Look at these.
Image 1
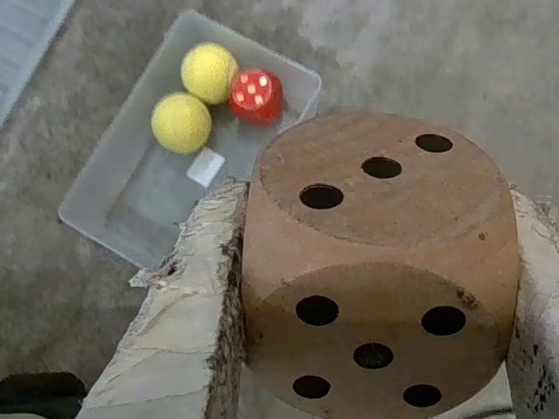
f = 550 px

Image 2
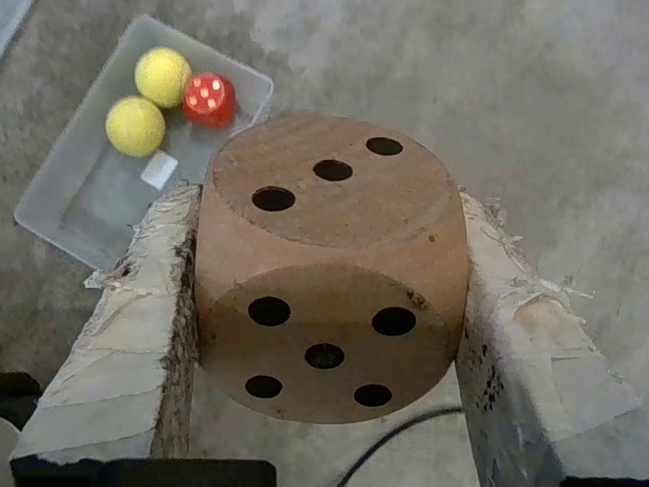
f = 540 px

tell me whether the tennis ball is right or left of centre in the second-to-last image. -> left
